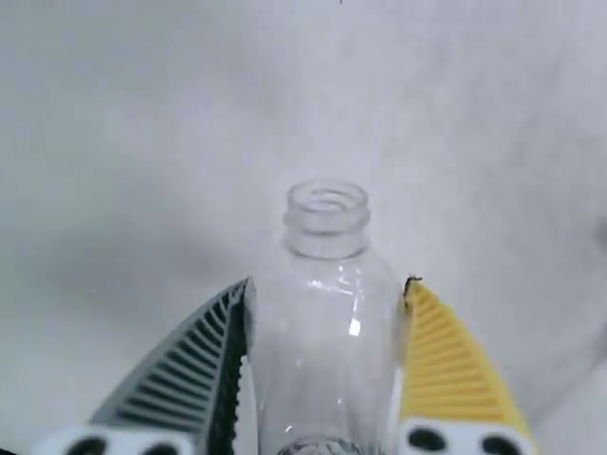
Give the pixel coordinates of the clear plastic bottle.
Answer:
(327, 218)

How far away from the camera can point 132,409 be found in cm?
8.2

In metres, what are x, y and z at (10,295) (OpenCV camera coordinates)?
(-0.147, 0.033, 0.214)

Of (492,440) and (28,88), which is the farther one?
(28,88)

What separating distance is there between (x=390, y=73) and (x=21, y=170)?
17.1 centimetres

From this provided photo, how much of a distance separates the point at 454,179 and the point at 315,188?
63mm

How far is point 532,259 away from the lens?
20.3cm

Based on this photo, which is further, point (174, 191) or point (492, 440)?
point (174, 191)

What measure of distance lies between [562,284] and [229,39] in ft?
0.621

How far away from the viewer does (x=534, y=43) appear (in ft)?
0.576

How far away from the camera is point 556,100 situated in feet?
0.596

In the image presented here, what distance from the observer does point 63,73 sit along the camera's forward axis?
185 mm

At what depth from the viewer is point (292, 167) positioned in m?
0.193

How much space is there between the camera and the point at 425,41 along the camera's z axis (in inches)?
6.96

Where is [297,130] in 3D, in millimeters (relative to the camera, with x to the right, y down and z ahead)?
(-4, -43, 188)

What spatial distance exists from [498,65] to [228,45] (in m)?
0.113

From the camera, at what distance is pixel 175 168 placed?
194mm
